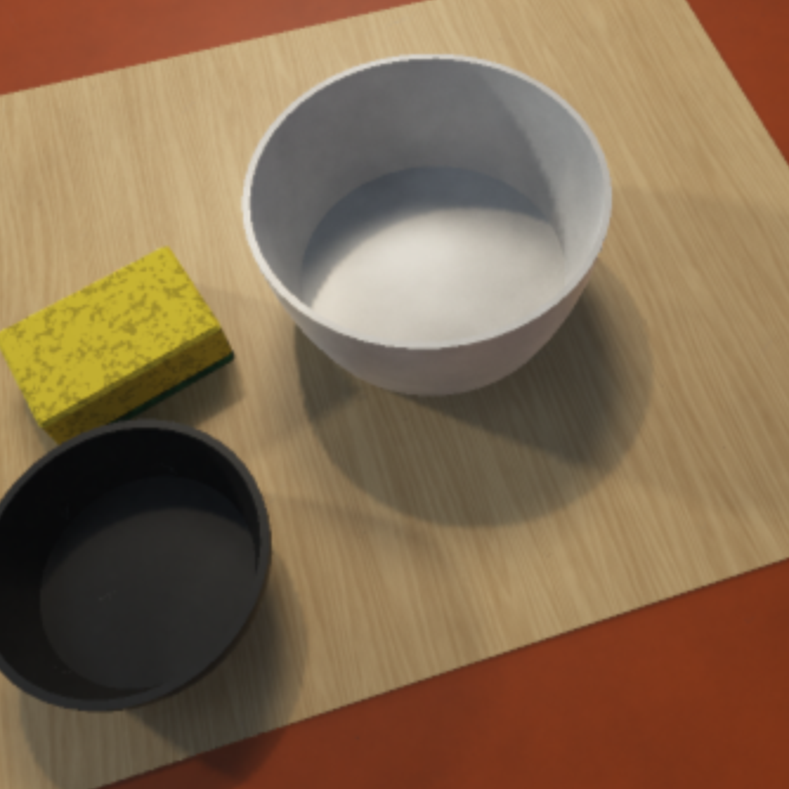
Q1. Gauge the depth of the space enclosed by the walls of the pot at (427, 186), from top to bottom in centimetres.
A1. Roughly 6 centimetres.

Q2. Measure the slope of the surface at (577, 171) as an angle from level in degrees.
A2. Roughly 82°.

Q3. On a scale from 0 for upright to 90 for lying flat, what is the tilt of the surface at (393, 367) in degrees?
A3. Roughly 9°.

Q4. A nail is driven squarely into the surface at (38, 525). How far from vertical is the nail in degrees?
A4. Roughly 71°.

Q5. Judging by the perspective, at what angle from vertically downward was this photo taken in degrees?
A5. Roughly 26°.

